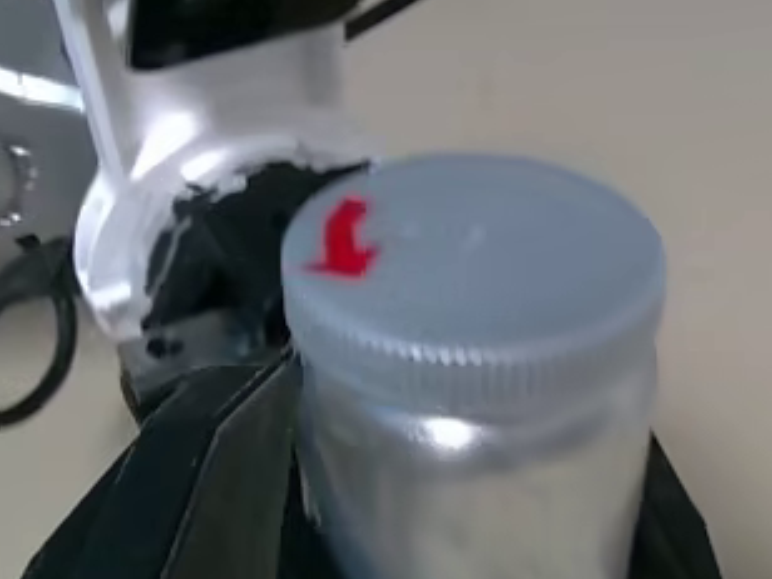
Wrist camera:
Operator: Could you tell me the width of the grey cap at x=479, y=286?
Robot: 4.7 centimetres
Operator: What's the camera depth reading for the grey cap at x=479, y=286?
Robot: 12.1 centimetres
